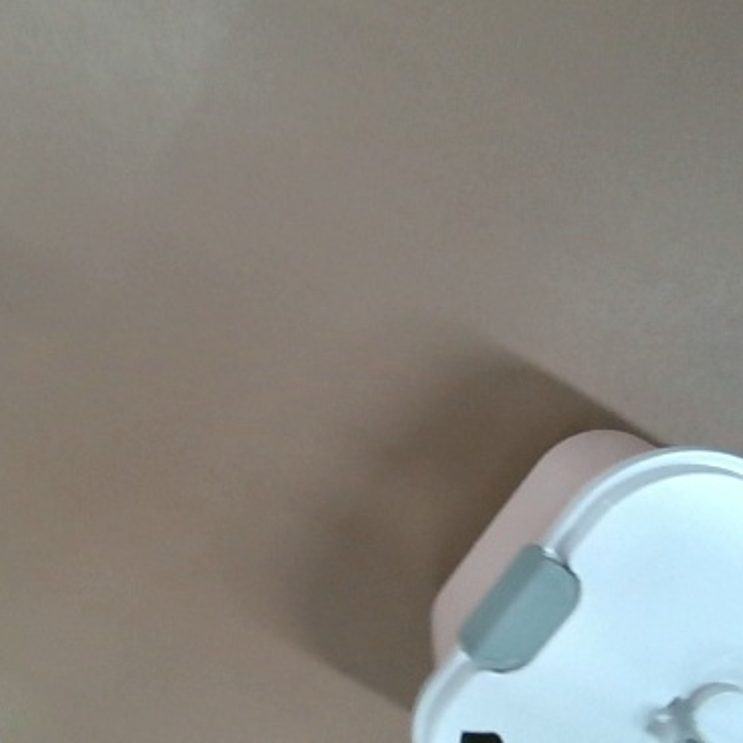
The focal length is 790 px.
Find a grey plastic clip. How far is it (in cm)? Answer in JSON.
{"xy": [534, 598], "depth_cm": 37.4}
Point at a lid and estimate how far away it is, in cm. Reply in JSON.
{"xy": [711, 711], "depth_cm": 39.9}
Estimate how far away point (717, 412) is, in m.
0.50
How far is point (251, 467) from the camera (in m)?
0.53
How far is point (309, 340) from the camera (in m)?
0.50
